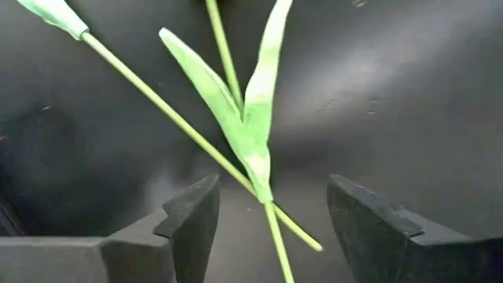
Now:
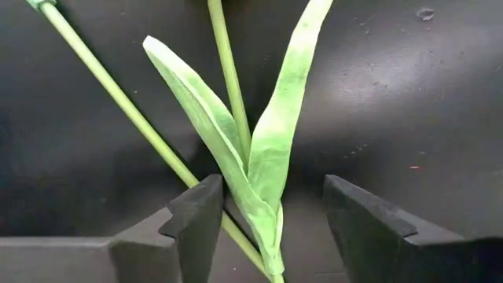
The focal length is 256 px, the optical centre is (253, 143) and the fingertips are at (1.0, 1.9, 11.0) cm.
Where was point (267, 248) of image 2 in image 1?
[258, 181]
